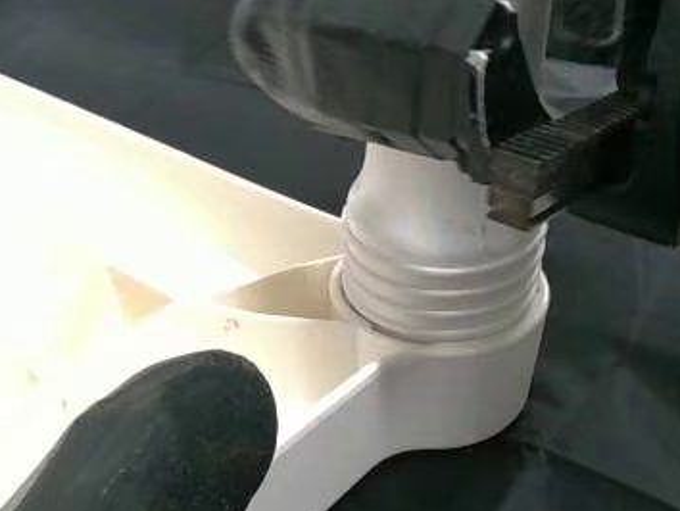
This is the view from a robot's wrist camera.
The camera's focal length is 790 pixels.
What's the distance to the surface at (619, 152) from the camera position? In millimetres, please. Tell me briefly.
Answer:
Relative to the camera, the surface at (619, 152) sits at a depth of 123 millimetres.
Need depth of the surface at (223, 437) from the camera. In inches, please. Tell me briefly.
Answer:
Measured from the camera, the surface at (223, 437) is 3.3 inches away.
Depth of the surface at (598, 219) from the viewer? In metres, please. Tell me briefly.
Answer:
Relative to the camera, the surface at (598, 219) sits at a depth of 0.144 metres.
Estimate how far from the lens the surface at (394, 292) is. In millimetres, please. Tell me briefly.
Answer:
The estimated depth of the surface at (394, 292) from the camera is 169 millimetres.
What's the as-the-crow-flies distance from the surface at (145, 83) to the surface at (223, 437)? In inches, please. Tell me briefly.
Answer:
A string stretched from the surface at (145, 83) to the surface at (223, 437) would measure 11.8 inches.
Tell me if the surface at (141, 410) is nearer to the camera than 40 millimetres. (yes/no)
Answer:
No.
